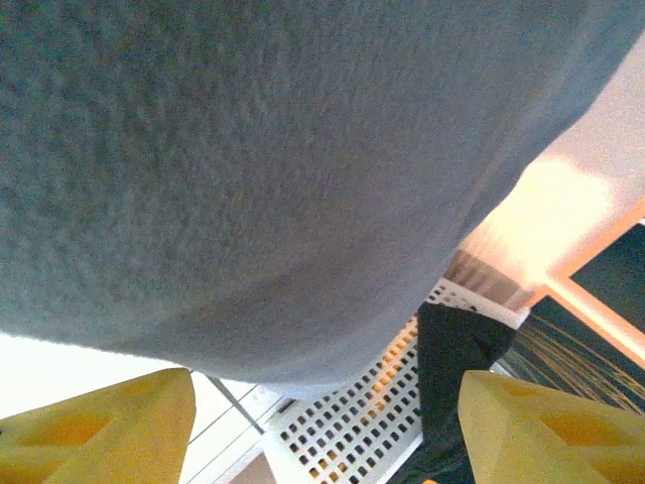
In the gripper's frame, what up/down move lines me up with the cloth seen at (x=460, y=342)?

Down by 18.2 cm.

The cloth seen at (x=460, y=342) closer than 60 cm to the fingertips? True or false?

True.

